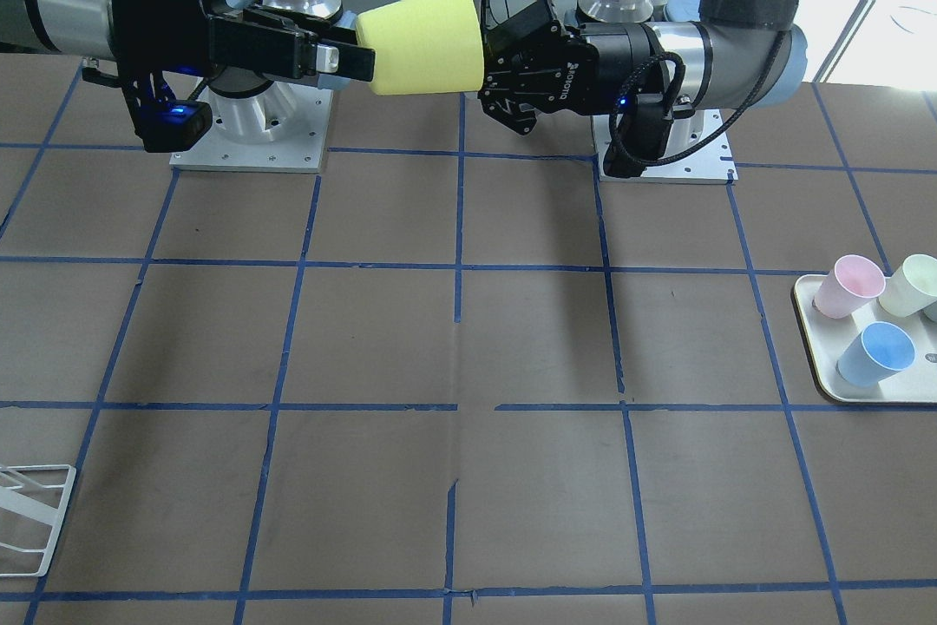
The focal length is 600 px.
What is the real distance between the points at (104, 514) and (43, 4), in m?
0.615
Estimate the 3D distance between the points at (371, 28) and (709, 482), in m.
0.684
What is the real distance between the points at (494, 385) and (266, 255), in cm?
42.2
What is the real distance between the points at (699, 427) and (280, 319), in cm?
63.4
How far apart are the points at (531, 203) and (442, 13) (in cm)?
61.1
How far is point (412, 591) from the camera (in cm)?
73.0
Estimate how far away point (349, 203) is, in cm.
102.7
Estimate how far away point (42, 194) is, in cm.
100.5
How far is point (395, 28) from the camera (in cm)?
43.3
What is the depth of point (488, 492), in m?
0.796
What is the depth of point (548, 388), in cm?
87.1
